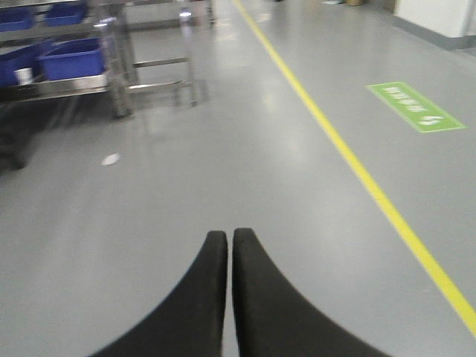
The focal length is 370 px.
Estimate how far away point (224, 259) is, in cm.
9.6
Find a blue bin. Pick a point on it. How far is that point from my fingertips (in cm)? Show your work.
Where the fingertips would meet: pixel (230, 254), depth ≈ 12.0 cm
Blue bin: pixel (75, 59), depth ≈ 221.3 cm
Ahead = object depth - fingertip depth = 221.3 - 12.0 = 209.3 cm
Right of the fingertips ≈ -92.3 cm
Down from the fingertips ≈ -65.0 cm
Straight-line distance = sqrt(ahead^2 + right^2 + down^2) = sqrt(209.3^2 + (-92.3)^2 + (-65.0)^2) = 237.8 cm
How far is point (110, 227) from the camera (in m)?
1.64
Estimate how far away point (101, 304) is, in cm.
129.7
